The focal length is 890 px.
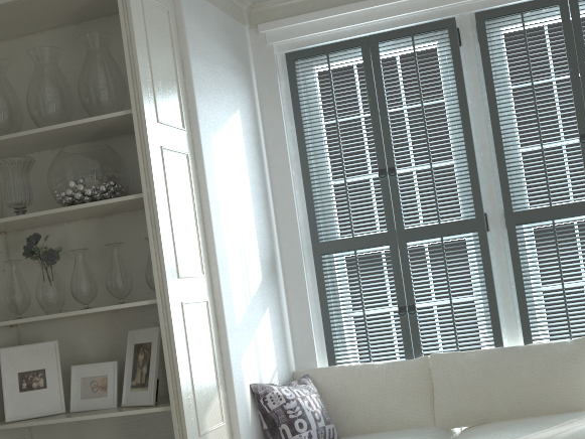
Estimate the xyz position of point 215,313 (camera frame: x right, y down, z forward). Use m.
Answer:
(-0.32, 0.39, 3.73)

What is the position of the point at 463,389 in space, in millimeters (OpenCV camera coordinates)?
(780, 774, 4008)

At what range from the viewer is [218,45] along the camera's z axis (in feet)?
13.6

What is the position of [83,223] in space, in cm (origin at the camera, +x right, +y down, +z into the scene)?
(-90, 2, 393)

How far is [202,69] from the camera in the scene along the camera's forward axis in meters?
3.93

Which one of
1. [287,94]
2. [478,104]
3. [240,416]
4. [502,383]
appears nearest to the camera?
[240,416]

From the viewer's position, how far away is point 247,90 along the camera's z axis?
4.41 metres

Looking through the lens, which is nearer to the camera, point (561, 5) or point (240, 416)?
point (240, 416)

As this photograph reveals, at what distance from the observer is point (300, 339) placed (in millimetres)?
4447

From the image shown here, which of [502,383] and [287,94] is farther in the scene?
[287,94]

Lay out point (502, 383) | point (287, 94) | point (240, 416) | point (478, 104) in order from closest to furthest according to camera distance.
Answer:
point (240, 416)
point (502, 383)
point (478, 104)
point (287, 94)

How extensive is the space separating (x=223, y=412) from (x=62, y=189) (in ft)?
3.58

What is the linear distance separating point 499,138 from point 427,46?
59 centimetres

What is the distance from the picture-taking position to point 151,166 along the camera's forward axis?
3403mm

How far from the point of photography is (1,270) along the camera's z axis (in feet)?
13.0

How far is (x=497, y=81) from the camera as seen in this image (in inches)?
166

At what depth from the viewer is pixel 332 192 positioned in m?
4.40

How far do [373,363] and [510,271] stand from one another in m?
0.79

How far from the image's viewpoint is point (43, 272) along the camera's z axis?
3.79 m

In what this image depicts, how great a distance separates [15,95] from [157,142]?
80 centimetres

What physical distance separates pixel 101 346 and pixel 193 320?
0.57 m

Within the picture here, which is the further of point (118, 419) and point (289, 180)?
point (289, 180)

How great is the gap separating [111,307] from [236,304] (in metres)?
0.58
